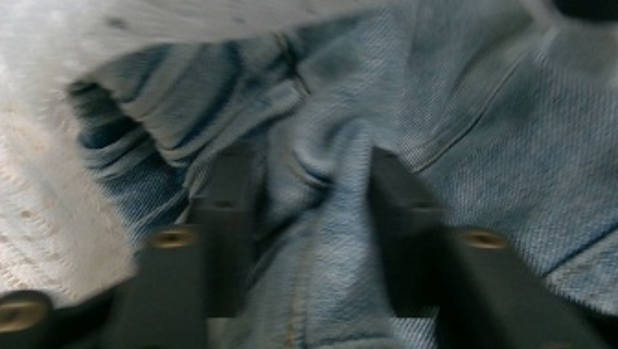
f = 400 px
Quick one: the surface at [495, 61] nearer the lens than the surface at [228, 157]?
No.

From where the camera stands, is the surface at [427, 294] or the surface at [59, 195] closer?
surface at [427, 294]

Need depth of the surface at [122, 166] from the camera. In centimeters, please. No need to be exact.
11

